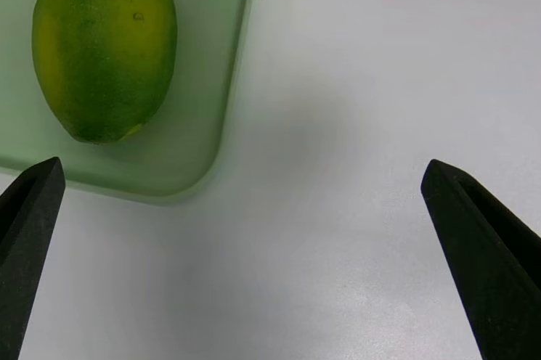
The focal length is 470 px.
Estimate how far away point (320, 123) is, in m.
0.232
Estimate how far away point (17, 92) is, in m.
0.255
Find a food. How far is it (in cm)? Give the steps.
Pixel: (104, 17)
Edge pixels: (32, 43), (176, 43)
Size in the image = 176 − 32 = 144 px
Actual size ≈ 5.9 cm
Distance = focal length × actual size ÷ size in the image = 470 × 5.9 ÷ 144 = 19.3 cm
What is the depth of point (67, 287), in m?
0.258
